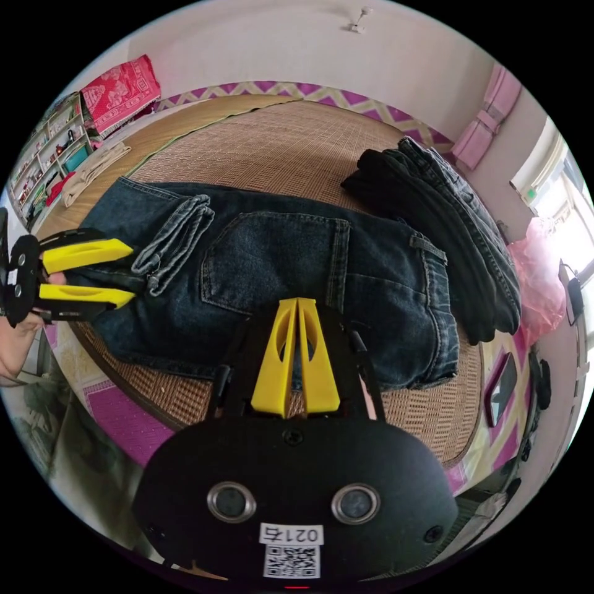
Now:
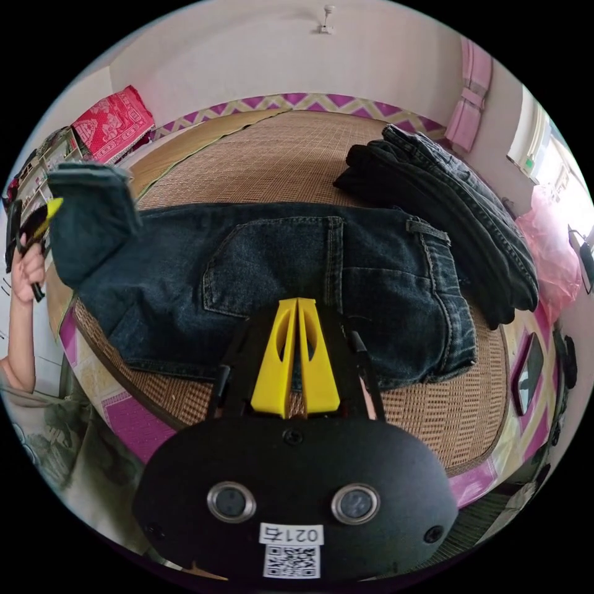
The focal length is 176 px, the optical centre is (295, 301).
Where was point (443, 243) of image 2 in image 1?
[441, 262]
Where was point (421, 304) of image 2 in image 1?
[416, 317]
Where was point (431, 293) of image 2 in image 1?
[425, 308]
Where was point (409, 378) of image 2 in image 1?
[398, 384]
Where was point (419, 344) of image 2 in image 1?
[410, 354]
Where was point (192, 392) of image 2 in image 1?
[183, 386]
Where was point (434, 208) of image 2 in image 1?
[437, 226]
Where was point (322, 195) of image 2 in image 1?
[328, 194]
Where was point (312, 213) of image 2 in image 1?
[320, 212]
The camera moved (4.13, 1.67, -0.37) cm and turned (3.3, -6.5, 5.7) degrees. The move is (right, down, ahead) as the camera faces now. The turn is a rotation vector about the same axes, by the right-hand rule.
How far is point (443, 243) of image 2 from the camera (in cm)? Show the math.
Same point in image 1: (441, 262)
Lens distortion: too large to triangulate
Estimated depth ≈ 29.1 cm
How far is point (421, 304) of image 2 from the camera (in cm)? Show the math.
Same point in image 1: (416, 317)
Lens distortion: too large to triangulate
Estimated depth ≈ 25.2 cm
